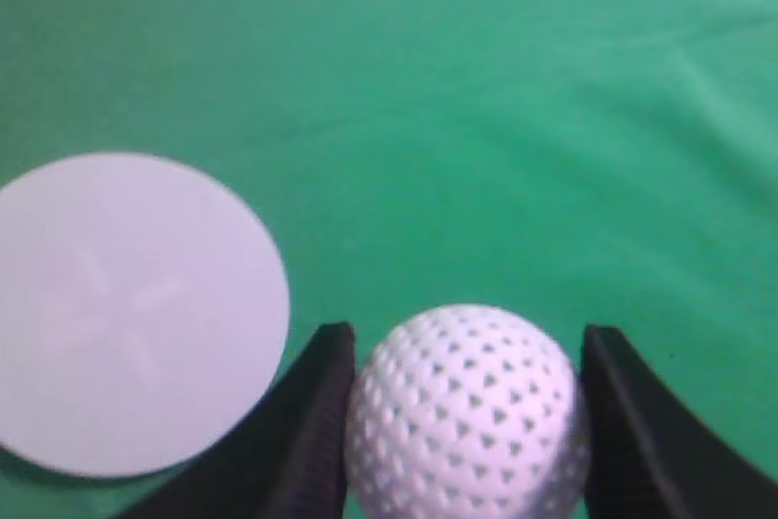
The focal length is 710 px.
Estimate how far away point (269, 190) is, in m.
0.267
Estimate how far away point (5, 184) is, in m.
0.265
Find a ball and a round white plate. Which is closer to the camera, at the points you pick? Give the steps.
Ball: at (468, 452), depth ≈ 9.5 cm
Round white plate: at (145, 308), depth ≈ 25.9 cm
Comparison: 9.5 < 25.9
Closer: ball
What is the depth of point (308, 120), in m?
0.268
